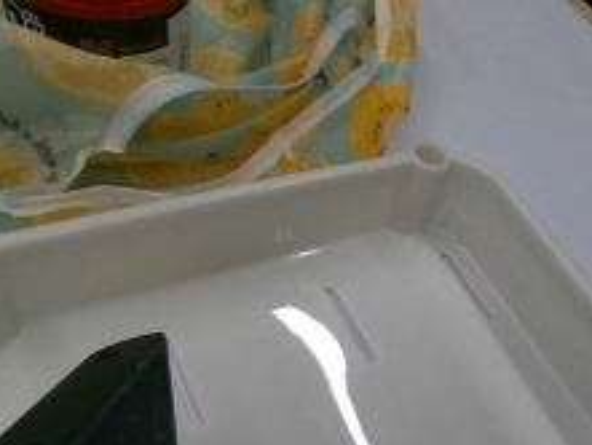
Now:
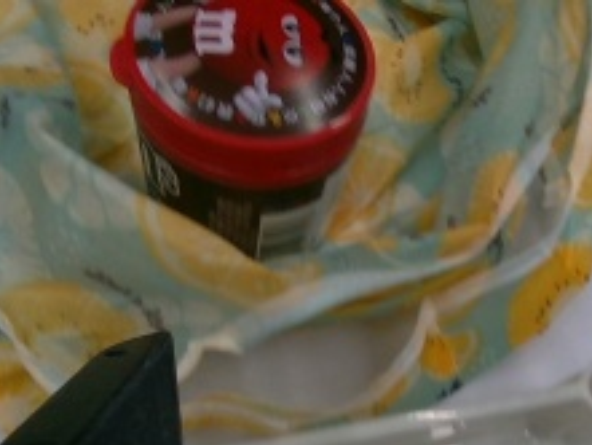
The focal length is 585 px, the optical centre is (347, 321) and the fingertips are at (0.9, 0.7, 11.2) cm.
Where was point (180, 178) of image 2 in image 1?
[43, 22]
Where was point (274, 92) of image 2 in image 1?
out of view
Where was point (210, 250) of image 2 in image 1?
[77, 55]
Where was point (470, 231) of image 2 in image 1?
[296, 62]
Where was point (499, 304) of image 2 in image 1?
[338, 128]
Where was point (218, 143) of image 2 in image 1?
out of view
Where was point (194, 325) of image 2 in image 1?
[78, 143]
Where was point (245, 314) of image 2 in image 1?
[118, 113]
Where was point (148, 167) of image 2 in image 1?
[13, 17]
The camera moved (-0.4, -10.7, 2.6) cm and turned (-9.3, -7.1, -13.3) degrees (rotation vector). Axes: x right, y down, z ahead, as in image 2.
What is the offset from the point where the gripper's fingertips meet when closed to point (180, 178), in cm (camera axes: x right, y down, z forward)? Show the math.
Same point in image 1: (43, 22)
Lens distortion: small
With the camera's turn undone = (43, 22) rotated by (9.3, 7.1, 13.3) degrees = (192, -150)
Parallax in y = -150 - 178 = -328 px
Pixels from centre = -150 - 321 = -471 px
Depth = (focal length * move down - pixels from centre * move ahead) / parallax = (585 * (-10.7) - (-471) * 2.6) / (-328) = (-6259.5 - (-1224.6)) / (-328) = -5034.9 / (-328) = 15.4 cm
Right of the camera = (x - centre x) * depth / focal length = (180 - 347) * 15.4 / 585 = -4.4 cm
Down from the camera = (y - centre y) * depth / focal length = (178 - 321) * 15.4 / 585 = -3.8 cm
Offset = (right, down, depth) - fingertips = (-4.4, -3.8, 15.4) - (0.9, 0.7, 11.2) = (-5.3, -4.5, 4.2) cm
If I closed now, would that point be between the fingertips? no
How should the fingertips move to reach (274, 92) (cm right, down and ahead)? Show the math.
Same point in image 1: out of view, so can't triangulate
Estimated depth: about 14.1 cm
Right of the camera = (x - centre x) * depth / focal length = (274 - 347) * 14.1 / 585 = -1.8 cm
Down from the camera = (y - centre y) * depth / focal length = (92 - 321) * 14.1 / 585 = -5.5 cm
Offset = (right, down, depth) - fingertips = (-1.8, -5.5, 14.1) - (0.9, 0.7, 11.2) = (-2.7, -6.2, 2.9) cm
If I closed now, would that point be between the fingertips? no
